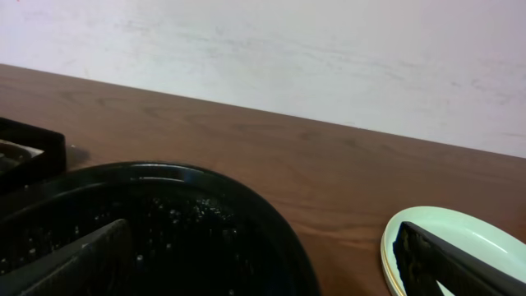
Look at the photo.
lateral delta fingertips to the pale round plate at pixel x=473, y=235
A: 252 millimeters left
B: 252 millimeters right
B
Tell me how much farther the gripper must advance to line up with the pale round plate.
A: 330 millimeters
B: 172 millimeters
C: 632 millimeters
B
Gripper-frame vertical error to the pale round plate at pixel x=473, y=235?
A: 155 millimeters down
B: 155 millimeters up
A
